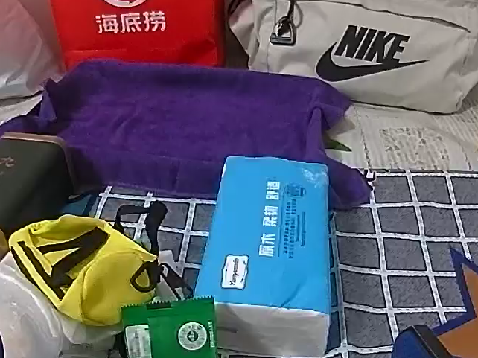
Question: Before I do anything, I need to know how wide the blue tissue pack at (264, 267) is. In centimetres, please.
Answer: 8.7

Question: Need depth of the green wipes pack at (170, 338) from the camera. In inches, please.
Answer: 10.2

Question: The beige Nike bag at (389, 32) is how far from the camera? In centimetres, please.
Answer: 51.2

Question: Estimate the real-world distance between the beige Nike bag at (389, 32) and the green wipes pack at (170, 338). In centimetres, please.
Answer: 45.9

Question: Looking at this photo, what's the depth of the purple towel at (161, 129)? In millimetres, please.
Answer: 525

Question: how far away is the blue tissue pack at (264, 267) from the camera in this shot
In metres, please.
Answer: 0.293

